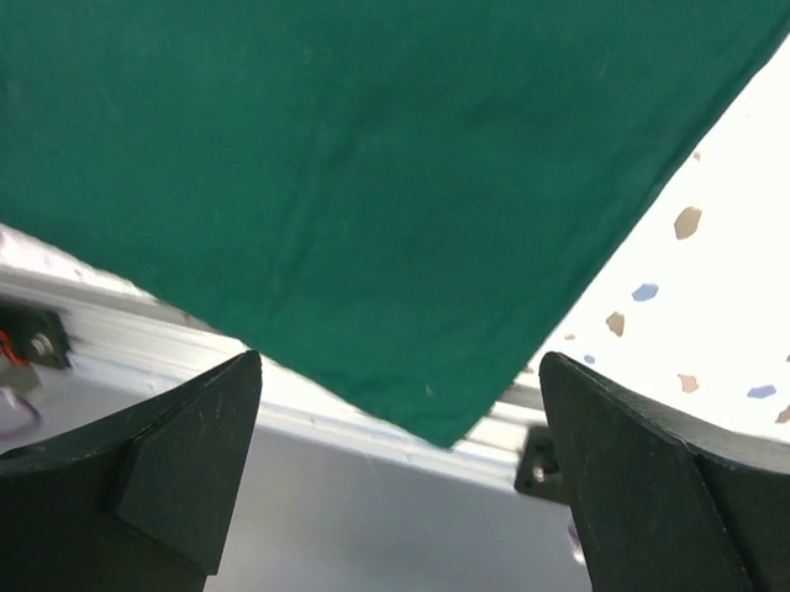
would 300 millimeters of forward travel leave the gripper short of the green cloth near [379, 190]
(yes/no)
No
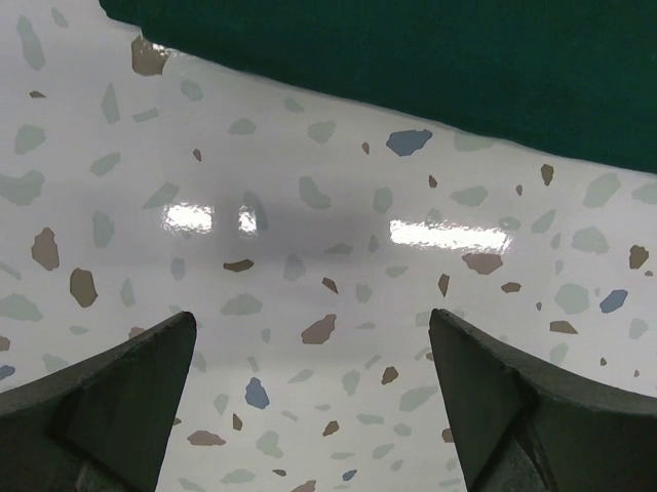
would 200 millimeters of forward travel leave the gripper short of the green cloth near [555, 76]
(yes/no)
No
